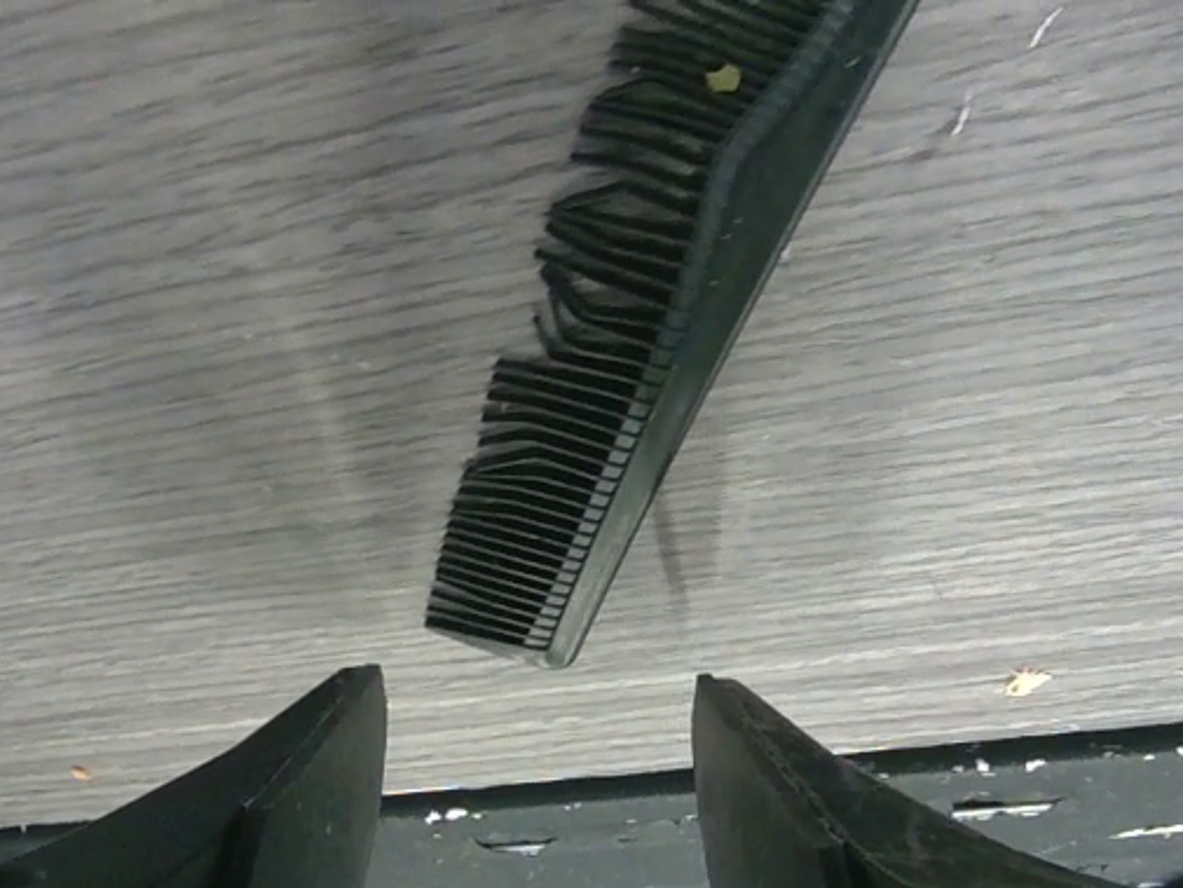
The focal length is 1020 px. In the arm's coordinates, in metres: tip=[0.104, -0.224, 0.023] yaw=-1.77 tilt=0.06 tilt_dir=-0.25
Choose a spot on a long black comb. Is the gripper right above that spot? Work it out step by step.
Long black comb: at (715, 123)
Going straight down, the gripper lands at: (531, 630)
Error right in the image ≈ 0.019 m
Error up in the image ≈ 0.079 m
Image right, in the arm's axes = (cos(yaw), sin(yaw)) = (cos(-1.77), sin(-1.77)) = (-0.198, -0.980)
Image up, in the arm's axes = (-sin(yaw), cos(yaw)) = (0.980, -0.198)
Move = error right × image right + error up × image up = 0.019 × (-0.198, -0.980) + 0.079 × (0.980, -0.198) = (0.074, -0.034) m
Target = tip + move = (0.104, -0.224) + (0.074, -0.034) = (0.178, -0.258) m
Length of the move = √(0.074² + (-0.034)²) = 0.081 m
Lined up (within 0.02 m)? 0.081 ≥ 0.02, so no
